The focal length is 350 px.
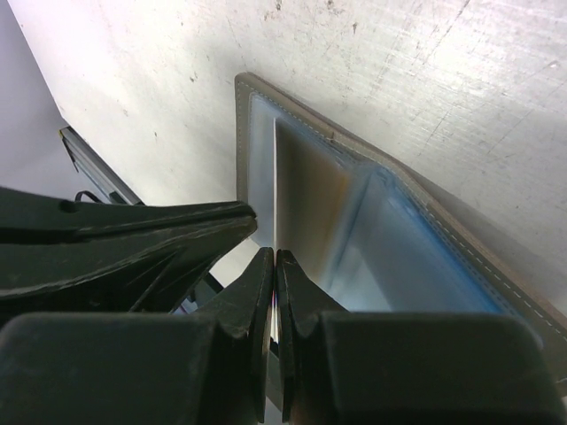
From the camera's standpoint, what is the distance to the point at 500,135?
0.091 meters

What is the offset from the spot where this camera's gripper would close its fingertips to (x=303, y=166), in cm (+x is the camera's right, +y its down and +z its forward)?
(1.2, -3.8, 0.1)

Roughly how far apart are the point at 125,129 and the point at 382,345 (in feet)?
1.149

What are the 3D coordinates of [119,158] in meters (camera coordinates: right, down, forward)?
(-0.188, -0.062, 0.401)

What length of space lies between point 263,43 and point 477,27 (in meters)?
0.081

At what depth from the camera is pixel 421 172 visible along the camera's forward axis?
115 millimetres

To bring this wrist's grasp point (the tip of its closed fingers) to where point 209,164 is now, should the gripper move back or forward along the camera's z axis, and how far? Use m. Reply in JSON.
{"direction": "forward", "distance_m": 0.082}

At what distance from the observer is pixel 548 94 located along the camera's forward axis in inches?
3.13

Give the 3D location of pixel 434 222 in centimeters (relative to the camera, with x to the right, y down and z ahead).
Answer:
(5.1, 0.4, 11.5)

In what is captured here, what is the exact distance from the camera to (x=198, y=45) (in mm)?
173

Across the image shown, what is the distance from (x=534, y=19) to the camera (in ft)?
0.246

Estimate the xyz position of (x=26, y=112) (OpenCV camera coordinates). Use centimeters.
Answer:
(-40.5, -15.8, 54.7)

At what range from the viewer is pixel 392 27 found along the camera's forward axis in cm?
9.8

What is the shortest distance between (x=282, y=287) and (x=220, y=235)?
0.244 ft

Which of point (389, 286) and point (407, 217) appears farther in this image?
point (389, 286)

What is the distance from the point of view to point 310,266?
18.6 cm

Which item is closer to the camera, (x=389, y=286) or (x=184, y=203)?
(x=389, y=286)

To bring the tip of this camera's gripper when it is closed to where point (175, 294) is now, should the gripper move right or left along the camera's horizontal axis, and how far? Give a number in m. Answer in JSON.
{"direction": "left", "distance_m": 0.052}

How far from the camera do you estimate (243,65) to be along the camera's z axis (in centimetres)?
15.5

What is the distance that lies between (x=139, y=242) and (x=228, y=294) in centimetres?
7.2

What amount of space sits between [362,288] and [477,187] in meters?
0.077

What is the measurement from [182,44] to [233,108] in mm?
46

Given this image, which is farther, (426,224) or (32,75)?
(32,75)

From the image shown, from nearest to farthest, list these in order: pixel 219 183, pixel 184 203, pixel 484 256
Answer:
pixel 484 256 < pixel 219 183 < pixel 184 203

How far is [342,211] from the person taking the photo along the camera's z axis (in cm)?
14.6

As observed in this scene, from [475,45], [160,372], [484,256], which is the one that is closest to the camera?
[160,372]

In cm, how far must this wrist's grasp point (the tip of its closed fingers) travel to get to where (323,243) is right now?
2.9
